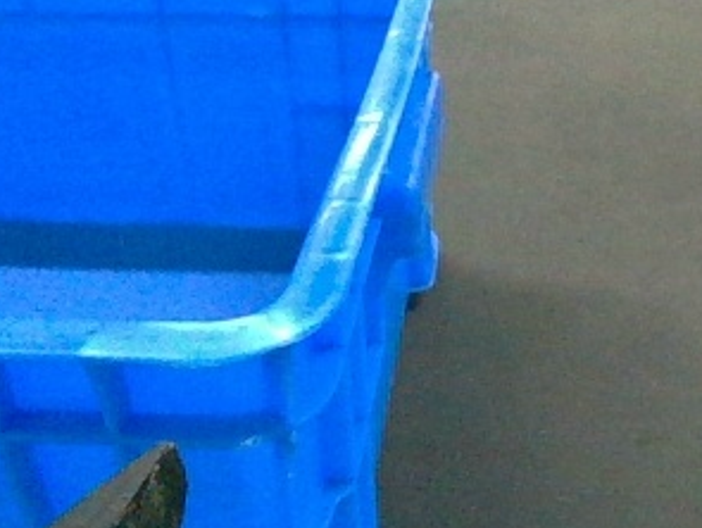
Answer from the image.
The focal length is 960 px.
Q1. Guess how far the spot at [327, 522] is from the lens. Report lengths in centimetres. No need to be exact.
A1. 27

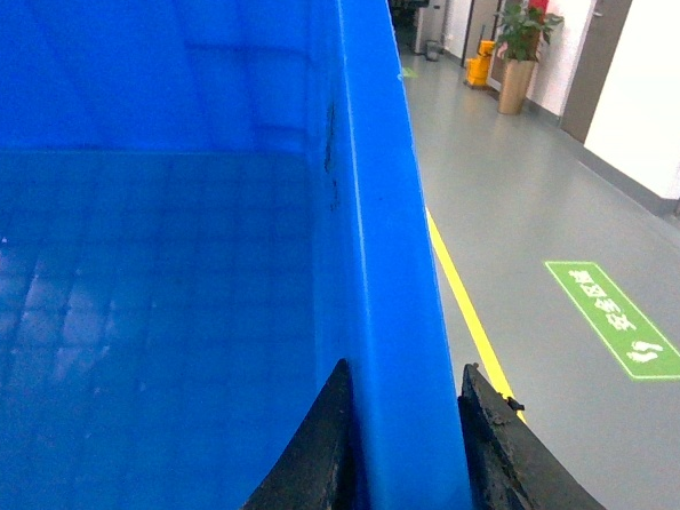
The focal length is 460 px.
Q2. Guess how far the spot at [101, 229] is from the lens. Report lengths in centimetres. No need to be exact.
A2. 26

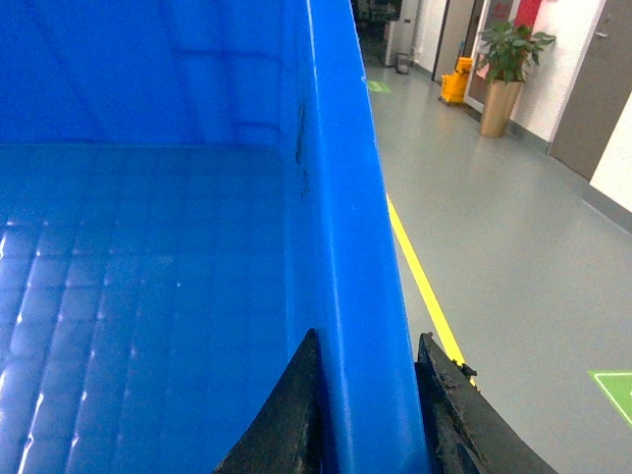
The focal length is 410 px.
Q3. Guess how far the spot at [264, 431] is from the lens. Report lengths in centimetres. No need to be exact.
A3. 7

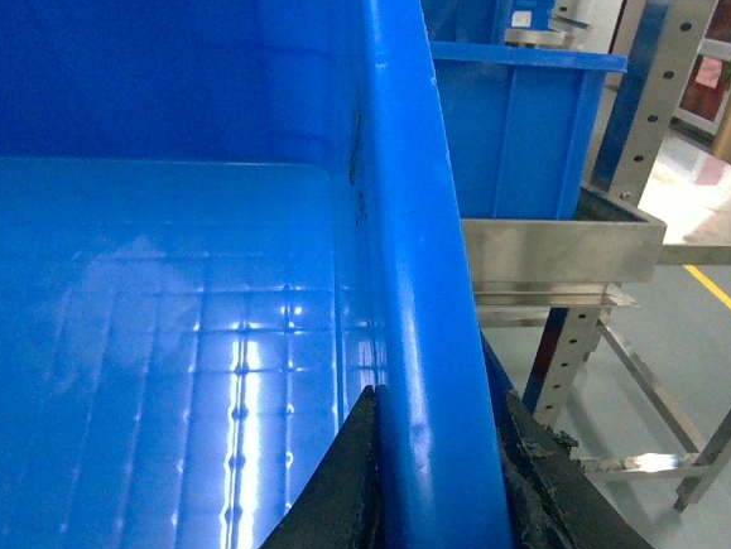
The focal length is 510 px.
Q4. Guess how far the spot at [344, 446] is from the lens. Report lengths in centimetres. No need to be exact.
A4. 8

